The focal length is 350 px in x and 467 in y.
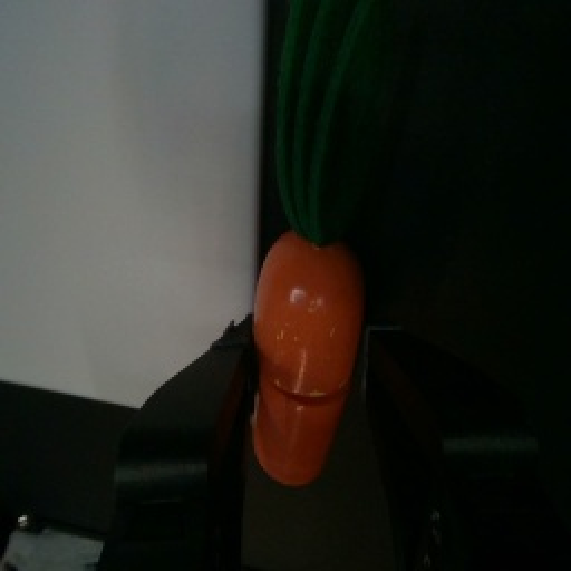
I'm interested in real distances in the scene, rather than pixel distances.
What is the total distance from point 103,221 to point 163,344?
4.7cm

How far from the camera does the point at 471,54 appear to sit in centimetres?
10.3

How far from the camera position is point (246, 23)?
0.105 meters

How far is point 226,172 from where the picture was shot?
124mm

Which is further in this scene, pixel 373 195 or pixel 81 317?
pixel 81 317

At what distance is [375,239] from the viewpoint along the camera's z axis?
132 millimetres

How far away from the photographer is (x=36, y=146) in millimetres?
128

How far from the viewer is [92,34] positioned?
0.363 ft

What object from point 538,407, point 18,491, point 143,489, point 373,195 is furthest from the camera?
point 18,491

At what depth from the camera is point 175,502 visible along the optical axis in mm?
71

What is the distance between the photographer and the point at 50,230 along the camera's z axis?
5.61 inches

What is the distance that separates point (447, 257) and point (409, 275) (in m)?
0.014

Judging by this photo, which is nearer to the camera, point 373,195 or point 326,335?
point 326,335

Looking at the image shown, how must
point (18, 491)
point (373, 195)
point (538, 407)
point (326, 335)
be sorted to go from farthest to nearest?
point (18, 491) → point (538, 407) → point (373, 195) → point (326, 335)

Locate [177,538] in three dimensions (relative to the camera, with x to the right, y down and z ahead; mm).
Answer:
(-21, 36, 67)

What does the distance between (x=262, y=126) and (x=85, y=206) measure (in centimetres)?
7.4

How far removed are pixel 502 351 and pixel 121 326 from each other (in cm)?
16.3

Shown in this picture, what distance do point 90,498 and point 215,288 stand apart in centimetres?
16.1

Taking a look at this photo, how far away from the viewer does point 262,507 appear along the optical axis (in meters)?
0.208

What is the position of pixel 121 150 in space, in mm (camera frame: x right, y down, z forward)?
(-59, -36, 125)

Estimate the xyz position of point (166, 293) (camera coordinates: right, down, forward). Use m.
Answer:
(-0.050, 0.002, 0.147)

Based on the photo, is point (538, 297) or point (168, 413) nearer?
point (168, 413)
